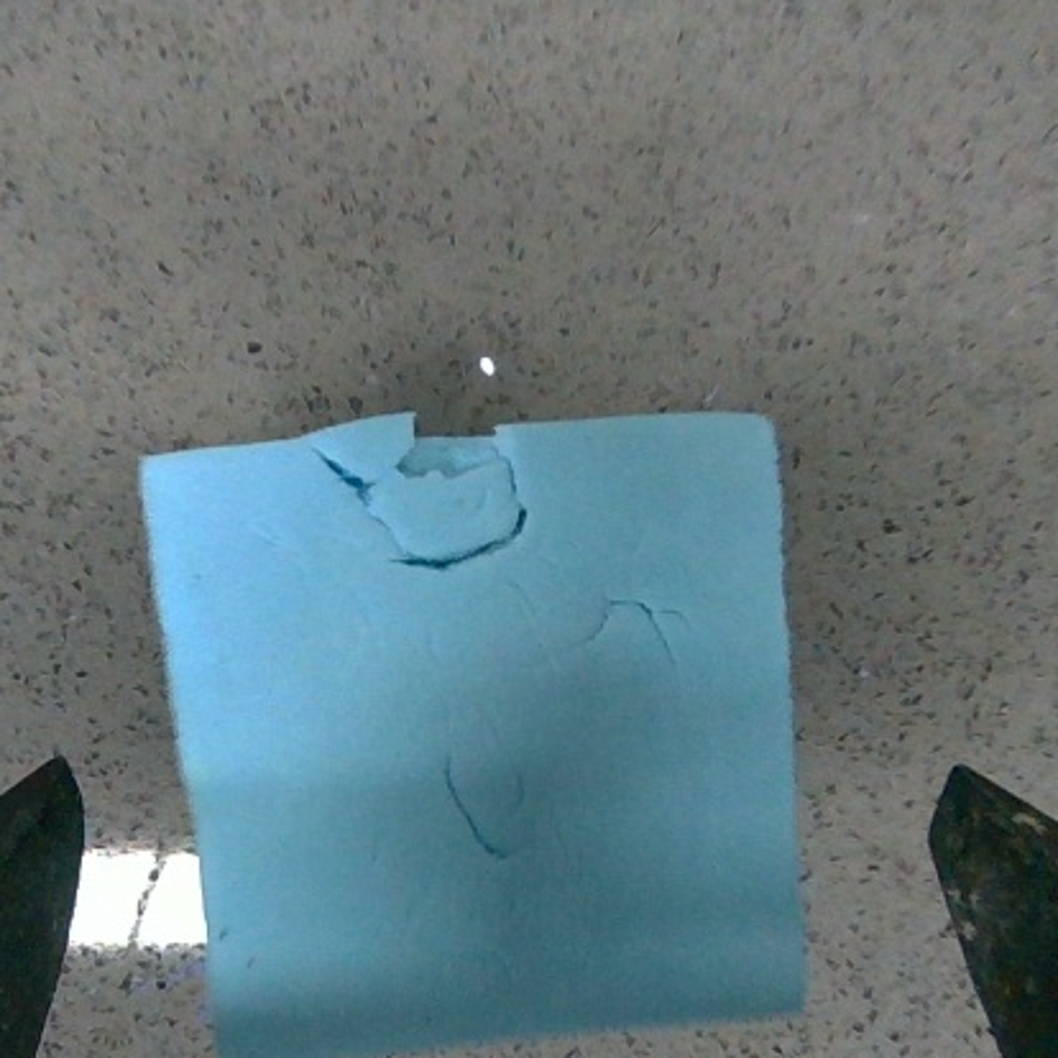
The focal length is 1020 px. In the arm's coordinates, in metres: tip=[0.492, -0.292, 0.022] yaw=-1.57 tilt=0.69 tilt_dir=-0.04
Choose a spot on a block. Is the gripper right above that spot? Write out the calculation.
Block: pixel (484, 734)
Where the gripper would land: (505, 803)
Gap right in the picture ≈ -0.004 m
Gap up in the picture ≈ 0.007 m
Picture right, in the arm's axes = (cos(yaw), sin(yaw)) = (cos(-1.57), sin(-1.57)) = (0.001, -1.000)
Picture up, in the arm's axes = (-sin(yaw), cos(yaw)) = (1.000, 0.001)
Move = gap right × picture right + gap up × picture up = -0.004 × (0.001, -1.000) + 0.007 × (1.000, 0.001) = (0.007, 0.004) m
New position = tip + move = (0.492, -0.292) + (0.007, 0.004) = (0.499, -0.288) m
Length of the move = √(0.007² + 0.004²) = 0.008 m
Lined up (within 0.02 m)? 0.008 < 0.02, so yes
